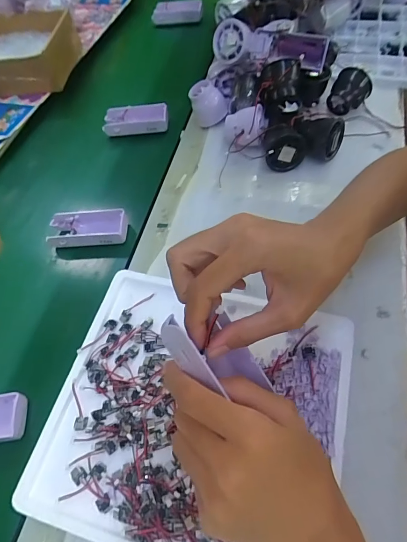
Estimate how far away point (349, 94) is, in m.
0.533
